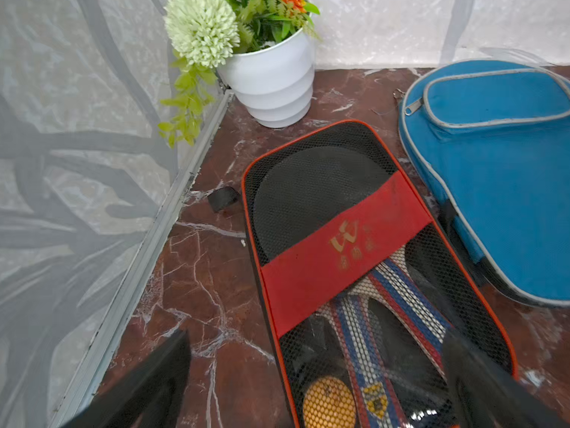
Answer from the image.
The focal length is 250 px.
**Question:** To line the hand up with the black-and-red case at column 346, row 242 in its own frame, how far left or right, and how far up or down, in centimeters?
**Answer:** Right: 2.9cm; down: 5.0cm.

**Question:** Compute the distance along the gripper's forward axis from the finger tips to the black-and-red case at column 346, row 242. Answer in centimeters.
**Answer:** 13.0cm.

